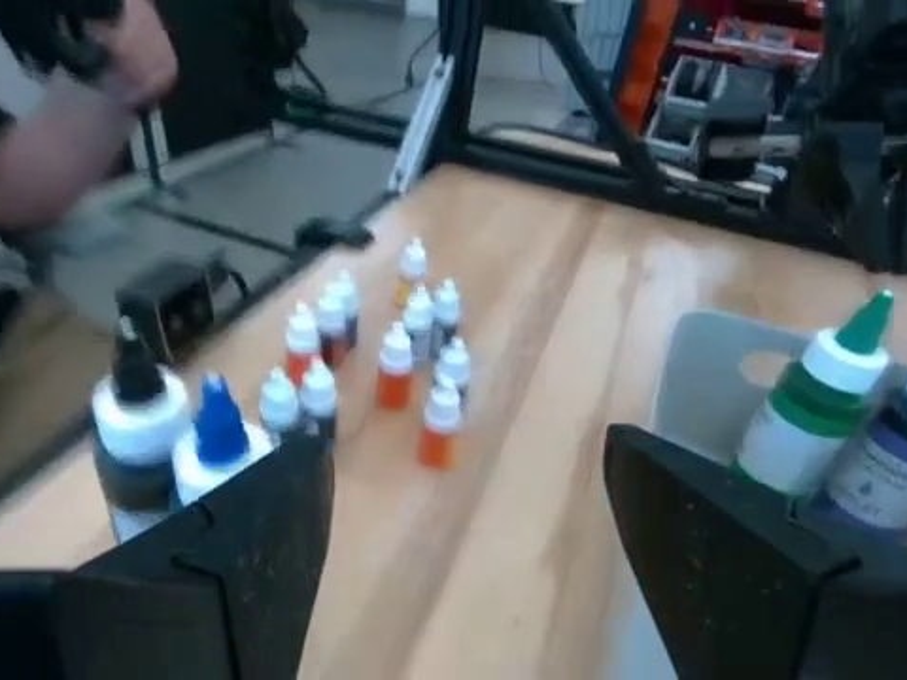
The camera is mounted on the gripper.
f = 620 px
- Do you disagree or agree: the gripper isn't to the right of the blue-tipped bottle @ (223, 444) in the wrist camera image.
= disagree
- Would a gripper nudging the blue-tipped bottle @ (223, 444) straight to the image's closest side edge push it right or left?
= left
